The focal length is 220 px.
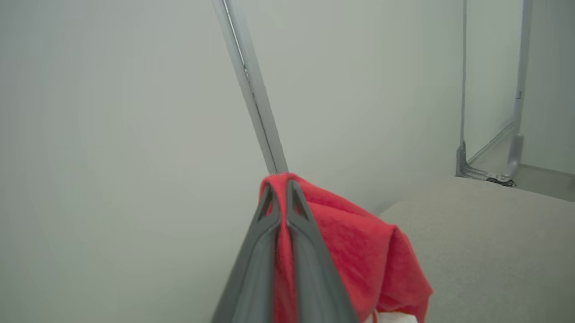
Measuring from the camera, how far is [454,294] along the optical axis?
1.246 ft

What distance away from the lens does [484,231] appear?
48.8cm

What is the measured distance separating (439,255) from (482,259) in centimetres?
7.6

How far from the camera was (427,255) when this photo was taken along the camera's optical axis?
470 millimetres

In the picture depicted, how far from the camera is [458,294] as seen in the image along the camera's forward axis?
0.378m

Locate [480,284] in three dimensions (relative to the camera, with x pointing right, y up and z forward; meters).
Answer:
(0.354, -0.208, 0.383)

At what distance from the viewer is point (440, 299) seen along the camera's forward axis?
0.379m

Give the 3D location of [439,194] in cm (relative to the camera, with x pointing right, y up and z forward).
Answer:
(46.7, -7.1, 66.4)

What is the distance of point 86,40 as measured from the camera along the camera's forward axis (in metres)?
0.345

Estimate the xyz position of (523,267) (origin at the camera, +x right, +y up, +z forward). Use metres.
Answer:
(0.450, -0.184, 0.389)

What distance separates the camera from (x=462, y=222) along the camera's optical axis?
20.91 inches

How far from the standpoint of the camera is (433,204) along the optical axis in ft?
2.051

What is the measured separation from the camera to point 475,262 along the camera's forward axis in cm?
42.5

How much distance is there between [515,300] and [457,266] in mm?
98
